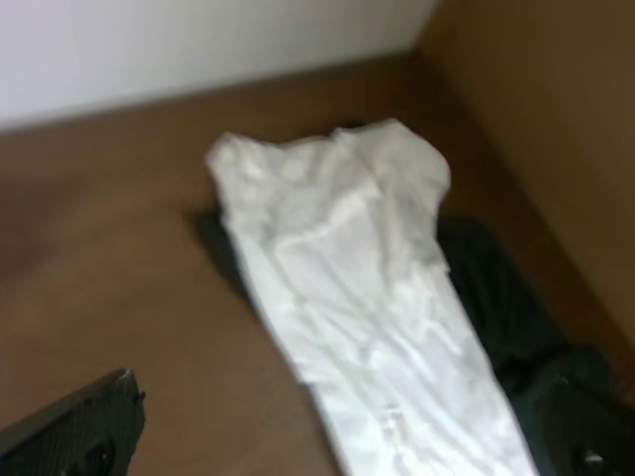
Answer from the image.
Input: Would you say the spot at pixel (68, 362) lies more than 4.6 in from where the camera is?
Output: yes
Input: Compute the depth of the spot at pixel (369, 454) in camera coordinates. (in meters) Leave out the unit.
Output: 0.284
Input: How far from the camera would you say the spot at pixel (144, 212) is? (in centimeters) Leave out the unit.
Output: 32.4
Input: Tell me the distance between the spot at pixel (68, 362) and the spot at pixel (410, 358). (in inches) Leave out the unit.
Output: 8.9
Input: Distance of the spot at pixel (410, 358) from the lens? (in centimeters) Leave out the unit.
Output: 31.5
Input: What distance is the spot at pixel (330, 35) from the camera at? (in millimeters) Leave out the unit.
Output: 406
